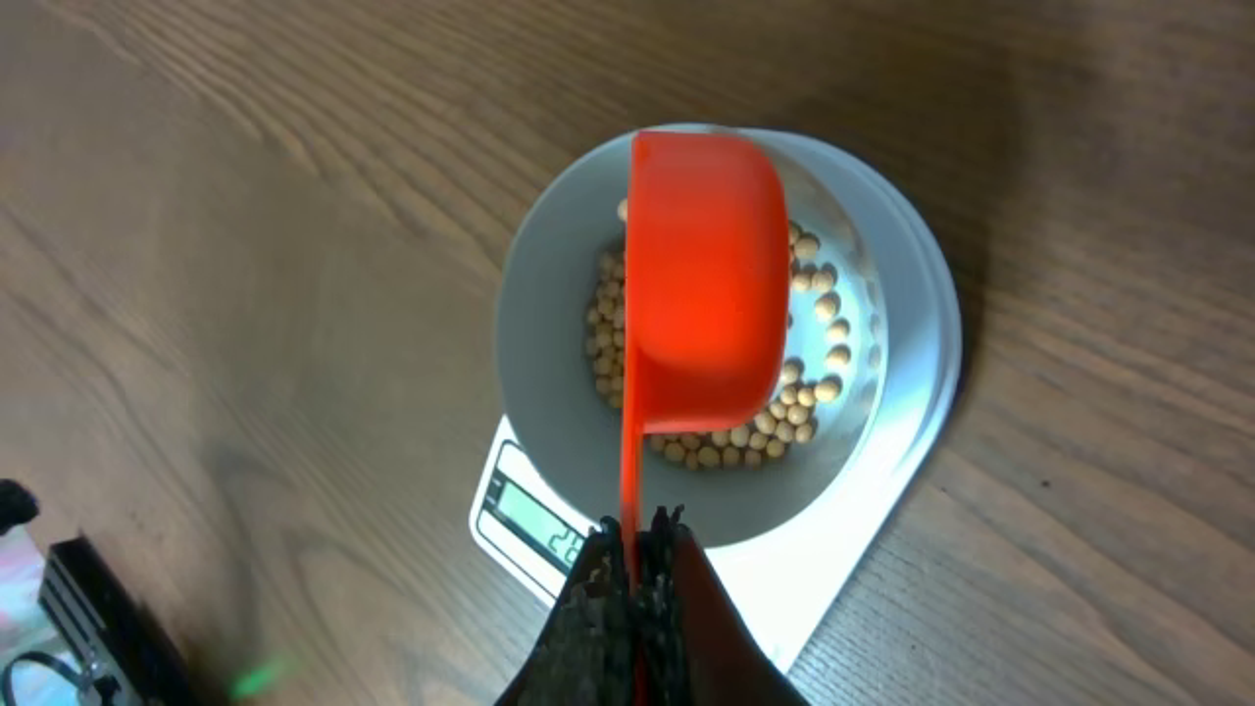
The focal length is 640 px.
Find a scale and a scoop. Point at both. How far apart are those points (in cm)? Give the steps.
Scale: pixel (781, 569), depth ≈ 22.6 cm
Scoop: pixel (708, 216), depth ≈ 11.1 cm
Difference across the image ≈ 11.0 cm
Depth difference = 22.6 − 11.1 = 11.5 cm
Distance = √(difference across the image² + depth difference²) = √(11.0² + 11.5²) = 15.9 cm
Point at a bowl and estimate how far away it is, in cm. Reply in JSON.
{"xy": [742, 501], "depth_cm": 19.3}
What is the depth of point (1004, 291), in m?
0.211
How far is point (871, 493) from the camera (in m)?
0.211
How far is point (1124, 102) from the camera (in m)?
0.194
